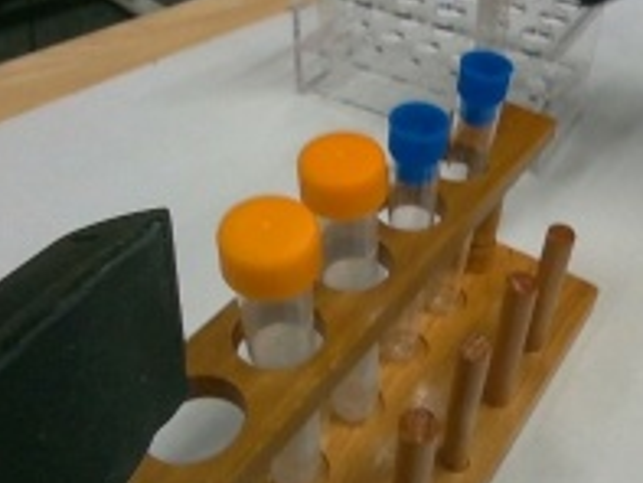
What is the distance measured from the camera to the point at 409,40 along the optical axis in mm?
361

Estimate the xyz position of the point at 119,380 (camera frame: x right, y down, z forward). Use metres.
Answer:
(-0.021, 0.014, 0.080)

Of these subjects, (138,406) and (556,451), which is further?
(556,451)

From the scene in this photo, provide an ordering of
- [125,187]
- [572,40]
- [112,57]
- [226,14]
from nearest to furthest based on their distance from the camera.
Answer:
[572,40], [125,187], [112,57], [226,14]

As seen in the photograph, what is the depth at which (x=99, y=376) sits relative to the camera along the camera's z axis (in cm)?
7.6

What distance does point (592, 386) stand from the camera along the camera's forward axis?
26.3 cm

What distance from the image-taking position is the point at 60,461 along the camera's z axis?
0.072m

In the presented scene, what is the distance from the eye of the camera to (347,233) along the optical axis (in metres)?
0.173

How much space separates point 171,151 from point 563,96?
0.677 feet

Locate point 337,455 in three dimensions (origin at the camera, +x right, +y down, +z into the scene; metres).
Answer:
(0.006, 0.068, 0.231)

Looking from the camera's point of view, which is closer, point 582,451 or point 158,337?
point 158,337

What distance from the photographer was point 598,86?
432 millimetres

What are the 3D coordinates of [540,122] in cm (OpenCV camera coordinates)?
(8.0, -4.4, 24.8)

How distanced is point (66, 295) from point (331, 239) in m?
0.108

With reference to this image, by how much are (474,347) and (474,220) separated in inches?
1.77

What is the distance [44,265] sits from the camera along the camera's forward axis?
0.258 feet

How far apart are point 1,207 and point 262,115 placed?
13.7 centimetres

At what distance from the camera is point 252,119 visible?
40.7 centimetres

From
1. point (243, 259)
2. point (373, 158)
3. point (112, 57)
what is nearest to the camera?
point (243, 259)

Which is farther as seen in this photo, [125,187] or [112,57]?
[112,57]

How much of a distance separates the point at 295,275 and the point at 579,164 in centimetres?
27.0

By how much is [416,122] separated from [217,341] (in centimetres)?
7.4

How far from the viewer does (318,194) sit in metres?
0.164
